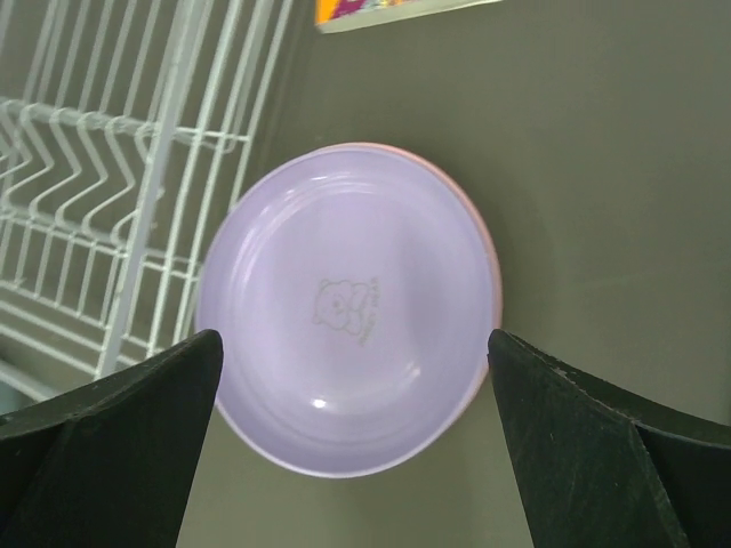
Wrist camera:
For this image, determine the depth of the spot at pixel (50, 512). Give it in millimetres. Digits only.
67
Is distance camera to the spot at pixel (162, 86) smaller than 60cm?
yes
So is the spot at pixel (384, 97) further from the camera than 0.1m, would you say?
yes
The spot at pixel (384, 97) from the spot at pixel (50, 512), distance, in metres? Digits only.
0.300
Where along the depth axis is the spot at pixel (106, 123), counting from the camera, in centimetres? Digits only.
41.1
